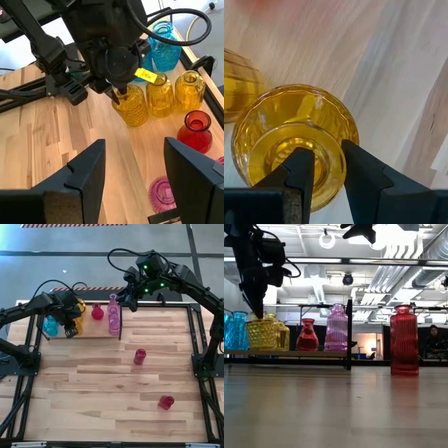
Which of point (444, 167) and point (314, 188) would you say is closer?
point (314, 188)

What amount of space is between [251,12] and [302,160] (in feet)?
0.51

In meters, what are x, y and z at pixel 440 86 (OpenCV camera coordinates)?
(0.125, -0.031, 0.257)

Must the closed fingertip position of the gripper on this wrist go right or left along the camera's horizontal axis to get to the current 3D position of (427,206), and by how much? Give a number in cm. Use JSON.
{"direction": "right", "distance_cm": 2.1}

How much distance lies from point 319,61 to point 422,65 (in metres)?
0.13

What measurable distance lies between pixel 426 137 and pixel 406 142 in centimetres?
2.6

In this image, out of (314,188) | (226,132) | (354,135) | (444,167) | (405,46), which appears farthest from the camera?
(444,167)

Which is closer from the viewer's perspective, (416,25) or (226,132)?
(226,132)

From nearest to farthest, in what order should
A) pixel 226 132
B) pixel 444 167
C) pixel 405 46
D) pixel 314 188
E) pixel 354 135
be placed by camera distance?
1. pixel 314 188
2. pixel 354 135
3. pixel 226 132
4. pixel 405 46
5. pixel 444 167

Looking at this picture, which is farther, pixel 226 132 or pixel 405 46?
pixel 405 46

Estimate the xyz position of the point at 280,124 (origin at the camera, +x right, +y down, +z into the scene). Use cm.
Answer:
(-2.6, 0.6, 9.2)

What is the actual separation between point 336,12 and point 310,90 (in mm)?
116

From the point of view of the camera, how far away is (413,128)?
25.5cm

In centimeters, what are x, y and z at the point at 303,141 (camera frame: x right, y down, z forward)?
(-1.4, 1.3, 8.7)

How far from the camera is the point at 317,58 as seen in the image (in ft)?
0.61

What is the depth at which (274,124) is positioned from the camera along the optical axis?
0.303 feet

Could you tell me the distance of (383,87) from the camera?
0.801 feet

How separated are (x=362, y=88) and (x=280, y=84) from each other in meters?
0.10

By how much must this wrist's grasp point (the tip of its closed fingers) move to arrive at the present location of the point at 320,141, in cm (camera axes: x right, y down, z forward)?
(-0.3, -0.7, -2.3)

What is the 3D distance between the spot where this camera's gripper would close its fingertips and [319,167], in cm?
2.3

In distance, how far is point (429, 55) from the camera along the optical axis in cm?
25.2

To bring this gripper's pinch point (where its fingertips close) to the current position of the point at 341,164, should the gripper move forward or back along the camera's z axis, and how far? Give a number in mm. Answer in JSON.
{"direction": "back", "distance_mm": 20}

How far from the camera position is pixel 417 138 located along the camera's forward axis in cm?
25.6

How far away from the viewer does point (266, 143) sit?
0.280 ft

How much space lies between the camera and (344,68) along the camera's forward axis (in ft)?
0.63

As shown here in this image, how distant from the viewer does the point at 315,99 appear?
0.332 ft
